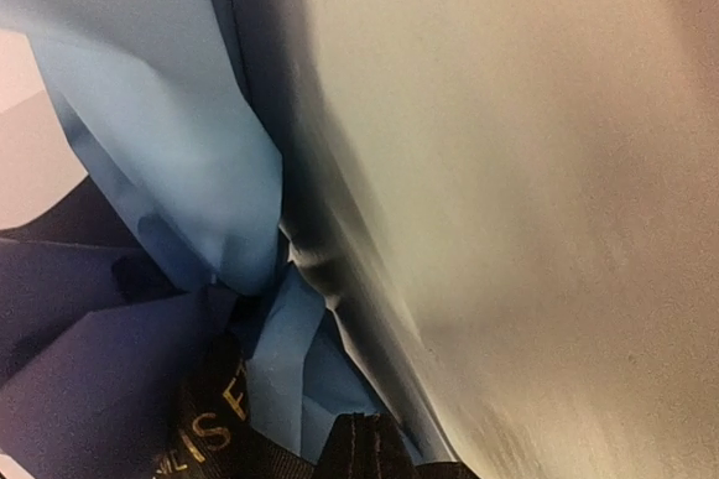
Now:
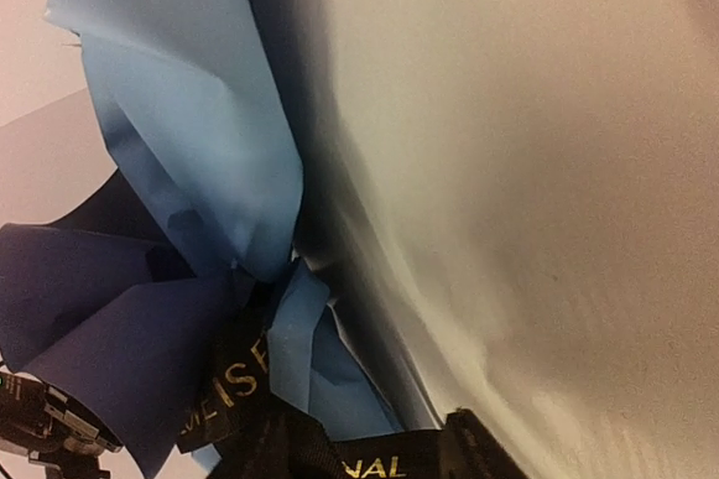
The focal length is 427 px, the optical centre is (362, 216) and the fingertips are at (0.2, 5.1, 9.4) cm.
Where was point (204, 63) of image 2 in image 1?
[142, 57]
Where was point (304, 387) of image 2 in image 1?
[295, 424]
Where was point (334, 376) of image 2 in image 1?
[333, 402]
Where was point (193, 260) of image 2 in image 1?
[169, 268]
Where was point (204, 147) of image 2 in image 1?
[155, 149]
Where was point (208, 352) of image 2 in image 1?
[175, 396]
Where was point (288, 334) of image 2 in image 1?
[274, 364]
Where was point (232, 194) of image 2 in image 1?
[192, 203]
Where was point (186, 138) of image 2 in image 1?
[131, 139]
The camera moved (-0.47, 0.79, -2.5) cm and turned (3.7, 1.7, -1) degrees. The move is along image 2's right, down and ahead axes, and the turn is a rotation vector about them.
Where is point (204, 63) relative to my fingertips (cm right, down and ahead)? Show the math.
In image 1: (142, 57)
Lens distortion: too large to triangulate
Depth by eye: about 8.4 cm
Right of the camera: about -3.4 cm
Down from the camera: about -3.3 cm
Offset = (right, down, depth) - fingertips = (-3.4, -3.3, 8.4) - (0.2, 5.1, 9.4) = (-3.6, -8.4, -1.0) cm
Is that point where the fingertips would close? no
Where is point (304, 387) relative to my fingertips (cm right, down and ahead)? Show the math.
In image 1: (295, 424)
Lens distortion: noticeable, but triangulation still works here
With the camera's turn undone = (295, 424) rotated by (-3.7, -1.7, 1) degrees = (275, 459)
Parallax in y = 459 - 387 = 72 px
Pixels from centre = 459 - 216 = 243 px
Depth = (focal length * move down - pixels from centre * move ahead) / parallax = (427 * 0.79 - 243 * (-2.5)) / 72 = (337.33 - (-607.5)) / 72 = 944.83 / 72 = 13.1 cm
Right of the camera: about -1.9 cm
Down from the camera: about 5.6 cm
Offset = (right, down, depth) - fingertips = (-1.9, 5.6, 13.1) - (0.2, 5.1, 9.4) = (-2.1, 0.5, 3.7) cm
Is that point where the fingertips would close? no
